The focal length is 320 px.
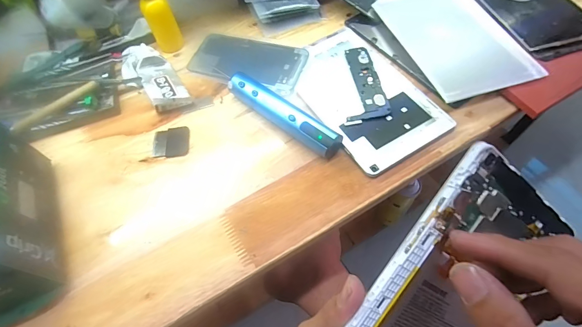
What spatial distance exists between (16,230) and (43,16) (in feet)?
1.005

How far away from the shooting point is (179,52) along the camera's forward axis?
0.445 metres

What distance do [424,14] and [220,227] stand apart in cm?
37.7

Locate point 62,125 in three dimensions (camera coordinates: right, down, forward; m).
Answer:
(-0.273, -0.046, 0.384)

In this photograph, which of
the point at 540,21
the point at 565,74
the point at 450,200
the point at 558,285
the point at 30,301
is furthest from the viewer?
the point at 540,21

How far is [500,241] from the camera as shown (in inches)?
5.92

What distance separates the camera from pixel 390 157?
342 mm

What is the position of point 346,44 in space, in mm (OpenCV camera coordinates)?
(74, -159, 430)

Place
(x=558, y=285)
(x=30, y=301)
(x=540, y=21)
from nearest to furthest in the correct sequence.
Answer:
(x=558, y=285), (x=30, y=301), (x=540, y=21)

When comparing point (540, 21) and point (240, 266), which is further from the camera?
point (540, 21)

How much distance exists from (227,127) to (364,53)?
0.656 feet

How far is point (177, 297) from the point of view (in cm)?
28.9

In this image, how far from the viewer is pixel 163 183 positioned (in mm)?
348

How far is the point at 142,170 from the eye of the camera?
358 mm

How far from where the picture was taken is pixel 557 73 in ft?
1.224

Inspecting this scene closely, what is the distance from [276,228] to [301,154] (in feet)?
0.285

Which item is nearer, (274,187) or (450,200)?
(450,200)

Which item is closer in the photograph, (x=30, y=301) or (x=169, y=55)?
(x=30, y=301)

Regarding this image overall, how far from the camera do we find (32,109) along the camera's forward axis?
0.378m

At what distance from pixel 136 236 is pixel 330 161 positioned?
0.212 meters

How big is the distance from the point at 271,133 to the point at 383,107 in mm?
133

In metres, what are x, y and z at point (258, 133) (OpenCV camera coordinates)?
(-0.038, -0.035, 0.373)

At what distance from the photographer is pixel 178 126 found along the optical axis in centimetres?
38.3
